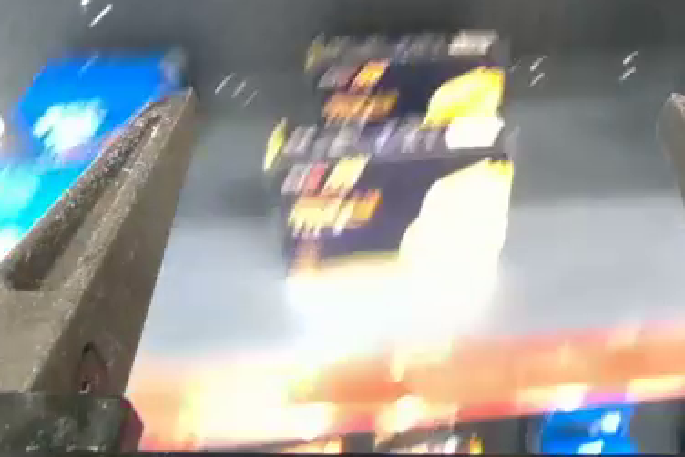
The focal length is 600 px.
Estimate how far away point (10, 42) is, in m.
0.595
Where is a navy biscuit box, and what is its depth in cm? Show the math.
Location: (429, 75)
Endpoints: (314, 84), (504, 73)
Size in pixels = √((504 − 314)² + (84 − 73)²) = 190 px
Physical size ≈ 15.9 cm
Depth = focal length × physical size ÷ size in pixels = 600 × 15.9 ÷ 190 = 50.2 cm
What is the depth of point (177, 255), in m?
0.447
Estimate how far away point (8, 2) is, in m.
0.572
